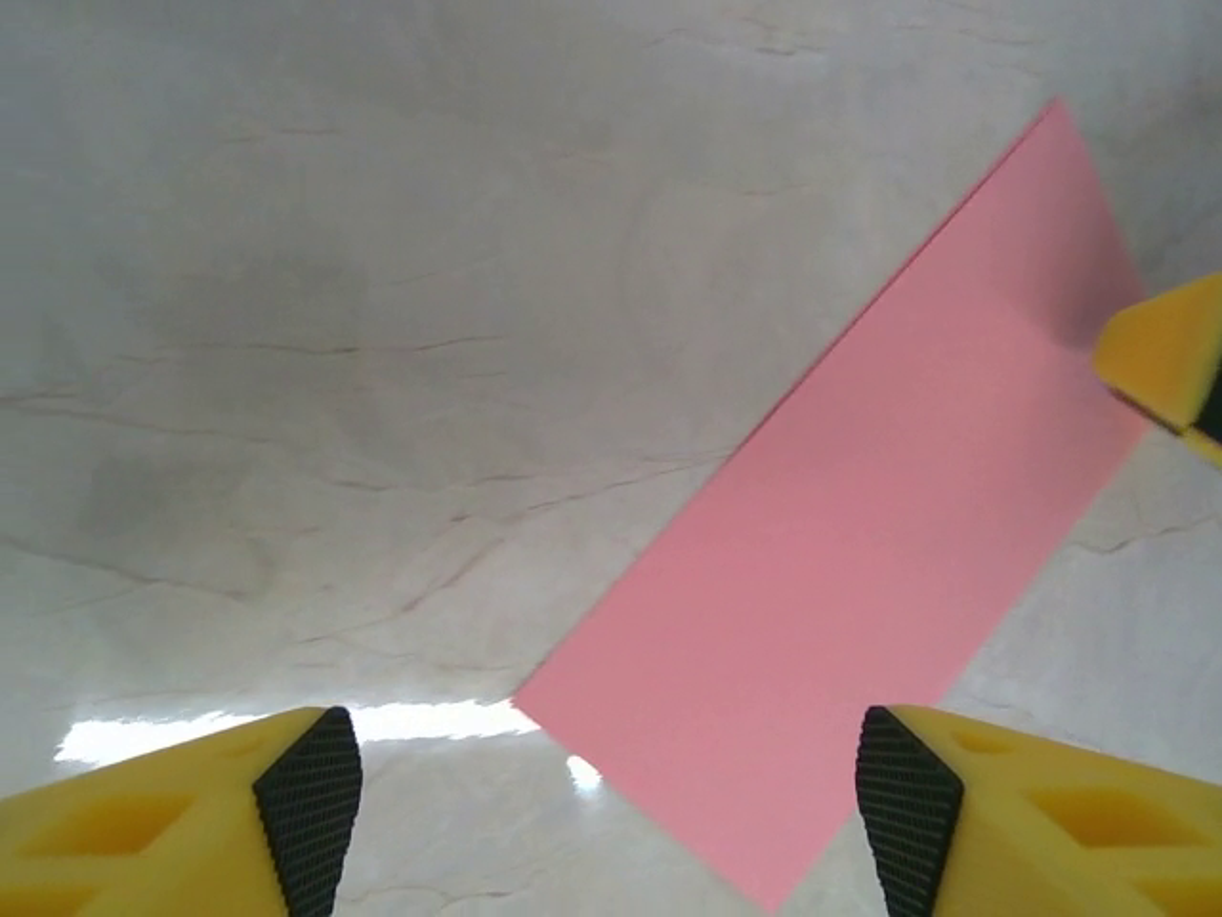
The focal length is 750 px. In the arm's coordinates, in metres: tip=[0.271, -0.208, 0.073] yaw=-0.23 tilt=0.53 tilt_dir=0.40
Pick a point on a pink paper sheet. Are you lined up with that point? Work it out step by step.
Pink paper sheet: pixel (833, 577)
Spot straight below the gripper: (477, 607)
Offset right in the image ≈ 0.086 m
Offset up in the image ≈ -0.006 m (as if seen from straight overhead; perspective puts the point's pixel above the landing spot)
Image right, in the arm's axes = (cos(yaw), sin(yaw)) = (cos(-0.23), sin(-0.23)) = (0.974, -0.228)
Image up, in the arm's axes = (-sin(yaw), cos(yaw)) = (0.228, 0.974)
Move = offset right * image right + offset up * image up = 0.086 * (0.974, -0.228) + (-0.006) * (0.228, 0.974) = (0.082, -0.025) m
New position = tip + move = (0.271, -0.208) + (0.082, -0.025) = (0.353, -0.233) m
Length of the move = sqrt(0.082^2 + (-0.025)^2) = 0.086 m
Lined up (within 0.02 m)? 0.086 >= 0.02, so no
